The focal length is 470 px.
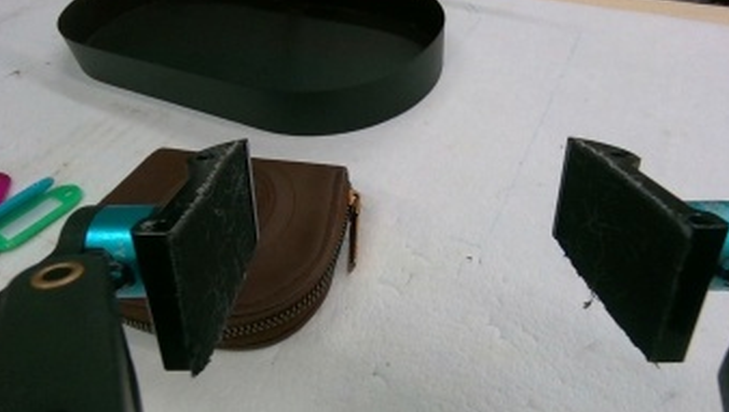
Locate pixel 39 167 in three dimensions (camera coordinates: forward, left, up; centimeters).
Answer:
(26.8, 18.6, 2.2)

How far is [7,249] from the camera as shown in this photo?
0.735 ft

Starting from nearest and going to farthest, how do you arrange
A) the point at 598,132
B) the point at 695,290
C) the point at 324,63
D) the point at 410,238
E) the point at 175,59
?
the point at 695,290 → the point at 410,238 → the point at 598,132 → the point at 324,63 → the point at 175,59

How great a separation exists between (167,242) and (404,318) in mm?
123

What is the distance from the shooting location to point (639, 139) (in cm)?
23.9

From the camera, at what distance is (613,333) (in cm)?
16.9

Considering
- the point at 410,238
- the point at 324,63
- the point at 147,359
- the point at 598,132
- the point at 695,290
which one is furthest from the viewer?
the point at 324,63

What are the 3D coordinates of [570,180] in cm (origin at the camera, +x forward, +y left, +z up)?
(10.8, -4.8, 0.6)

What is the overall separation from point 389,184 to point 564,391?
0.118 metres

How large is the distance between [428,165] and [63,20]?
297mm

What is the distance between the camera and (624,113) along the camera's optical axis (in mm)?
254

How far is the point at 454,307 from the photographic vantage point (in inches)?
7.18

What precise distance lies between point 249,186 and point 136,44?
0.313m

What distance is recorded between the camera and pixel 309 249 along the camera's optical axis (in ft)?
0.583

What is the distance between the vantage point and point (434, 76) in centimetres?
28.3

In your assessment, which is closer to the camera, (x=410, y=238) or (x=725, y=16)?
(x=410, y=238)

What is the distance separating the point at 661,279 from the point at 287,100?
0.205m

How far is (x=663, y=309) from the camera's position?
7.8 cm

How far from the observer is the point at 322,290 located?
0.185 m

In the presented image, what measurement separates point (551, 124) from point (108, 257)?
232 millimetres

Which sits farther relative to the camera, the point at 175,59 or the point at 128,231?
the point at 175,59

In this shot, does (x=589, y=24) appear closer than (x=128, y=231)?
No

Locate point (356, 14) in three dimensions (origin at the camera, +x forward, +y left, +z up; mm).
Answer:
(363, 6, 150)
